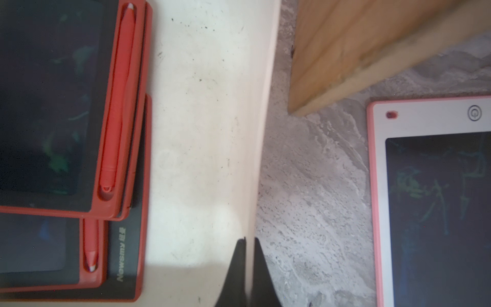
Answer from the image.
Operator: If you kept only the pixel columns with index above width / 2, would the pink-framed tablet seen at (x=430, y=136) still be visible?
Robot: Yes.
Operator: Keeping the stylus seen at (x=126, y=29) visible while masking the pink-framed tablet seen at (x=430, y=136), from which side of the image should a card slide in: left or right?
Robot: Right.
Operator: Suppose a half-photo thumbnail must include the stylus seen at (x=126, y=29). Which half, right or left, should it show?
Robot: Left.
